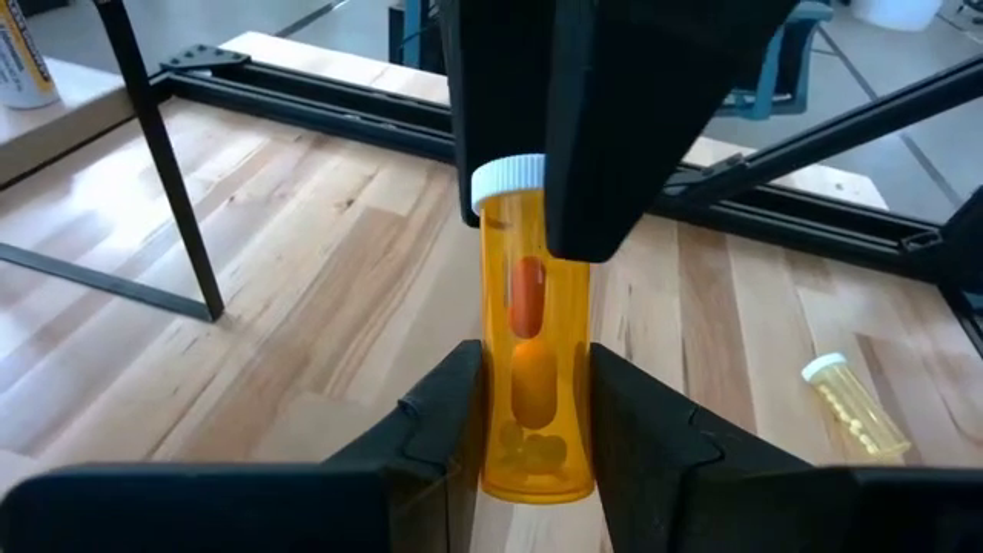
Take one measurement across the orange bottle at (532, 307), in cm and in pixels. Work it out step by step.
True size ~ 6.3 cm
Endpoints: (527, 156), (540, 502)
Size in pixels = sqrt((540 - 527)**2 + (502 - 156)**2) = 346 px
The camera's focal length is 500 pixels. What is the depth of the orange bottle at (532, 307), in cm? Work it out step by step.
Distance = focal length * true size / size in pixels = 500 * 6.3 / 346 = 9.1 cm
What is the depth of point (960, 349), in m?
0.372
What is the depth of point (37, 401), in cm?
25.4
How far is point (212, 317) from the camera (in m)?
0.304
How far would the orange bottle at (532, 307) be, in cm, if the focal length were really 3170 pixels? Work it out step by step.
Distance = focal length * true size / size in pixels = 3170 * 6.3 / 346 = 57.7 cm
